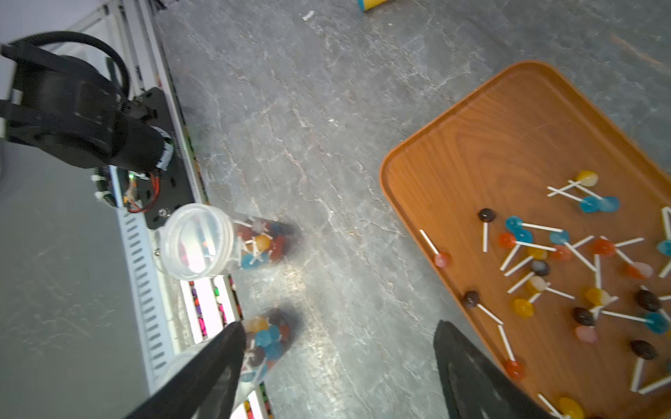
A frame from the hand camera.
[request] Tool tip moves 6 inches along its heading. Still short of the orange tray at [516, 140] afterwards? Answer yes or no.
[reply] Yes.
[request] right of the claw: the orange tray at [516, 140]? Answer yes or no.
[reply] Yes.
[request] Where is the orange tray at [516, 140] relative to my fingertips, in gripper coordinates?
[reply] 7.6 inches right, 1.2 inches up and 7.7 inches forward.
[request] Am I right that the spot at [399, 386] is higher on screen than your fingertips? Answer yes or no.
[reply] No.
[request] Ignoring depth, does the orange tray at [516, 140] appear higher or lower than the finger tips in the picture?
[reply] Higher.
